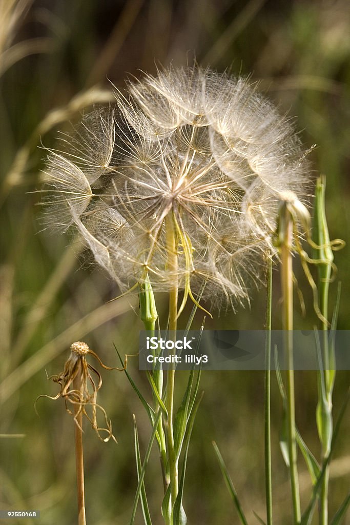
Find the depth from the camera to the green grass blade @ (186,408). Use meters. 0.271 m
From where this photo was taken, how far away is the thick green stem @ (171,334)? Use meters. 0.274 m
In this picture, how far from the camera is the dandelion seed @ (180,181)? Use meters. 0.304 m
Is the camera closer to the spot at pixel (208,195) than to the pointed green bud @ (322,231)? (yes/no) No
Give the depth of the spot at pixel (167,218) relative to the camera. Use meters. 0.291 m
